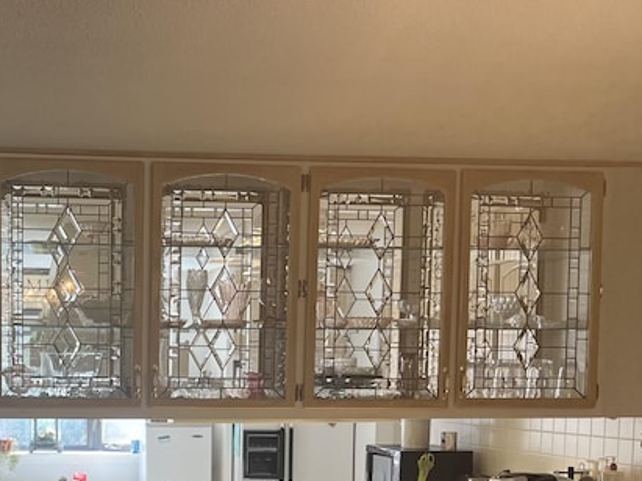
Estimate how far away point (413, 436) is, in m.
5.266
